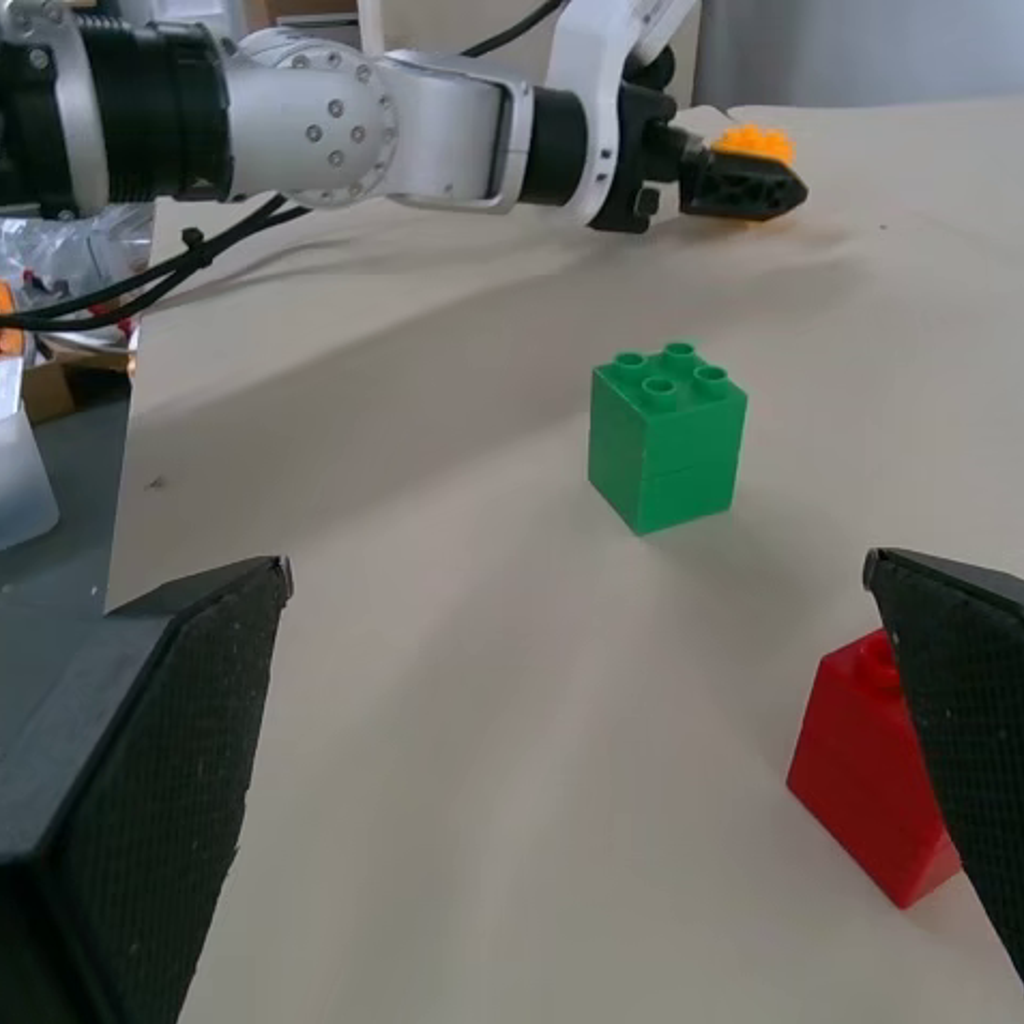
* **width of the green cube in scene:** 4 cm
